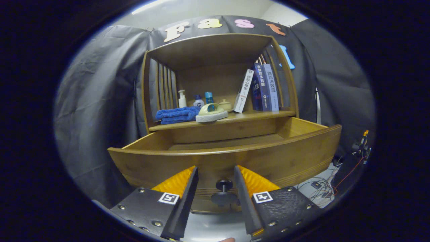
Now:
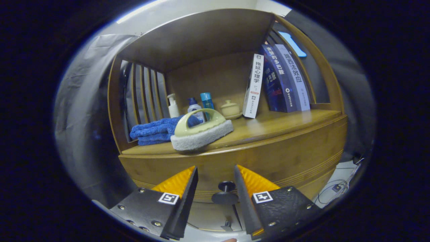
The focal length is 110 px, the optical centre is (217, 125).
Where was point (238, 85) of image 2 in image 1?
[233, 89]
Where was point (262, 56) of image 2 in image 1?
[252, 71]
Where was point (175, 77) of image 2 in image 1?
[184, 76]
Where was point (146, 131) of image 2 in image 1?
[172, 113]
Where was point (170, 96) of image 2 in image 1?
[180, 92]
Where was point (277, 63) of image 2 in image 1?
[262, 77]
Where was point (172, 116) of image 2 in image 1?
[181, 107]
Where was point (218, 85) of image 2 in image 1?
[217, 87]
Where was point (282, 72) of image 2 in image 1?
[263, 84]
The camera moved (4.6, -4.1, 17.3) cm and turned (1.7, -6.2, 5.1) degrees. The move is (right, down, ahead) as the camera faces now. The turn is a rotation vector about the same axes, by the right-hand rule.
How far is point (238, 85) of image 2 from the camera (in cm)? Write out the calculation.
Same point in image 1: (233, 89)
Lens distortion: too large to triangulate
Depth by eye ≈ 47.7 cm
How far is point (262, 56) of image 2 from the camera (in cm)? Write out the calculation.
Same point in image 1: (252, 71)
Lens distortion: too large to triangulate
Depth by eye ≈ 27.4 cm
